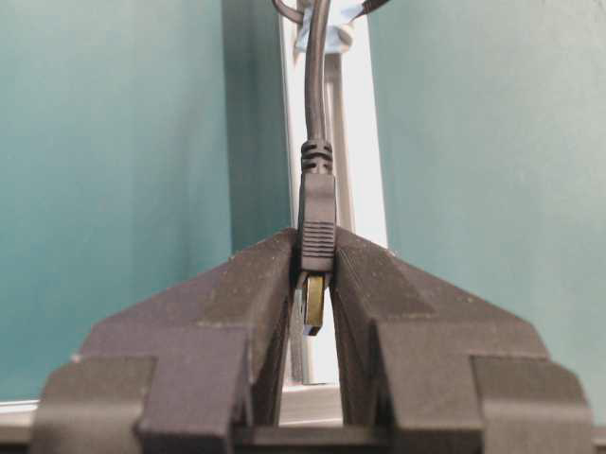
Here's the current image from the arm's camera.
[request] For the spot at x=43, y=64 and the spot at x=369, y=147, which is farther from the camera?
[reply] The spot at x=43, y=64
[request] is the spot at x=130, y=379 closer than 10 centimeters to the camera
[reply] Yes
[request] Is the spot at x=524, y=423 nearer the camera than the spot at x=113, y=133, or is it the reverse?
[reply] The spot at x=524, y=423
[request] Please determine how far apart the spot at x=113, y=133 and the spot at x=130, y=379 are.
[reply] Approximately 17.0 centimeters
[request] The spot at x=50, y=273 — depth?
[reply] Approximately 21.2 centimeters
